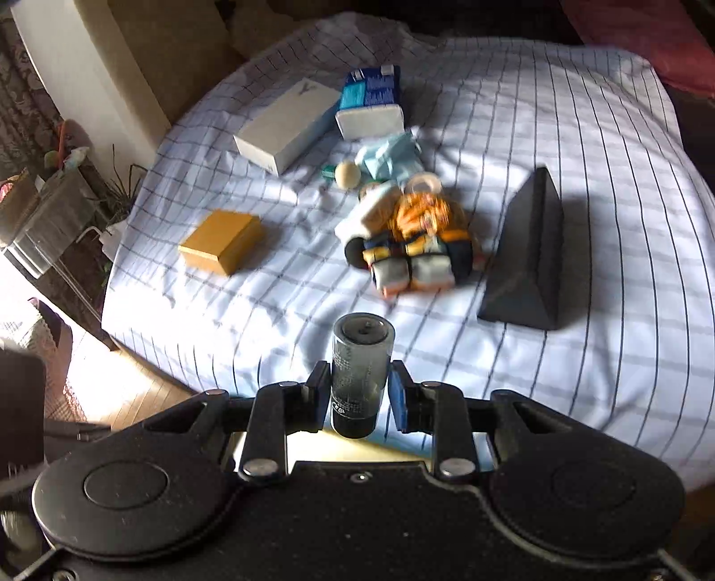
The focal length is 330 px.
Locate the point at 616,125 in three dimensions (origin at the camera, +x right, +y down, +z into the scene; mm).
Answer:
(393, -253, 349)

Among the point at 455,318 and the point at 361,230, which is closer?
the point at 455,318

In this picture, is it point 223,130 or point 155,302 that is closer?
point 155,302

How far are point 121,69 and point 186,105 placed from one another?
197 mm

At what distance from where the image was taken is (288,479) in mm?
55

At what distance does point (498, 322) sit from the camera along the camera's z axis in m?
0.26

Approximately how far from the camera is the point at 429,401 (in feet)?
0.33

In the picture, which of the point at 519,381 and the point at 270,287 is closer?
the point at 519,381

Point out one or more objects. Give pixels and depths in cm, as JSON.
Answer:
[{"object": "blue tissue pack", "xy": [371, 103], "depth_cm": 43.3}, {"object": "black triangular case", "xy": [532, 255], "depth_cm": 21.2}, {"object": "dark grey cylindrical bottle", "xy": [360, 366], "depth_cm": 12.5}, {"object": "white box", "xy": [285, 129], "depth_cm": 46.8}, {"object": "yellow box", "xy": [220, 242], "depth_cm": 38.3}, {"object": "wooden ball", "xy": [348, 174], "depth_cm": 42.3}]

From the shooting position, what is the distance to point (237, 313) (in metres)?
0.35

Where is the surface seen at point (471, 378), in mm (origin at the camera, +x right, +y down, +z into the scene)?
(85, 66, 237)

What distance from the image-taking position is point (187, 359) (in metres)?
0.37

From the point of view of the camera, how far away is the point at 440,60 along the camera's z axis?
0.64 meters

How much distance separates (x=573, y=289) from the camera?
0.25 meters

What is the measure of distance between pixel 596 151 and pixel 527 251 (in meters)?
0.28

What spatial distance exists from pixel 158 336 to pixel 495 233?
44.2 centimetres

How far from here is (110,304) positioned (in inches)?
18.64

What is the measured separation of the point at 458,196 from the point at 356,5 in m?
1.07
